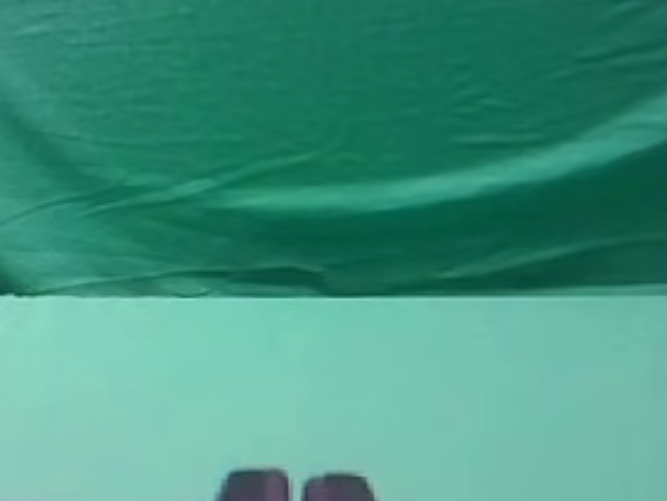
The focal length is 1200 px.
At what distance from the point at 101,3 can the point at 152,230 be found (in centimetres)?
16.6

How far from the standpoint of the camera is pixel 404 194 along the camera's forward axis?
78.0cm

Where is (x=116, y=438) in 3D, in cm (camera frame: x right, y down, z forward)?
(-11.7, 10.1, 64.6)

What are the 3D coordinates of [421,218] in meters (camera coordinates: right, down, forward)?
(0.057, -0.021, 0.780)

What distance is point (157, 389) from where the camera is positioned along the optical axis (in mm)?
692

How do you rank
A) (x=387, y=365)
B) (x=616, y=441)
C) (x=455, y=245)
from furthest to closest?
1. (x=455, y=245)
2. (x=387, y=365)
3. (x=616, y=441)

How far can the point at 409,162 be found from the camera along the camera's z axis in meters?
0.776

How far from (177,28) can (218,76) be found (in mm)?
44

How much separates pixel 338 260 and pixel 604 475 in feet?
1.042

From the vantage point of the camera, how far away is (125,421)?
66.2 centimetres

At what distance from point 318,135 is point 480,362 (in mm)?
213

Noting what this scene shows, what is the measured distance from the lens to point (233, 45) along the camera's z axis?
31.30 inches

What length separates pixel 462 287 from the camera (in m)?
0.785

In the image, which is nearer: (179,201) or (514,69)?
(514,69)

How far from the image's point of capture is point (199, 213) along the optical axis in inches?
33.47

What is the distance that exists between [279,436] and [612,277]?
247 mm

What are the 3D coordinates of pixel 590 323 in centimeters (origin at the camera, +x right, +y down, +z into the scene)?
(14.3, 4.1, 67.9)

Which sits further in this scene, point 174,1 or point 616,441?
point 174,1

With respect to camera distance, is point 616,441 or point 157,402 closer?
point 616,441

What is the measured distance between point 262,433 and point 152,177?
0.291m

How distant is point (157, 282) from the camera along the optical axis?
0.880 m

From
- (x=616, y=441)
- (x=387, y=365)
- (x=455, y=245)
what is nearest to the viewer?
(x=616, y=441)

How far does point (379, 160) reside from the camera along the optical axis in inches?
30.81
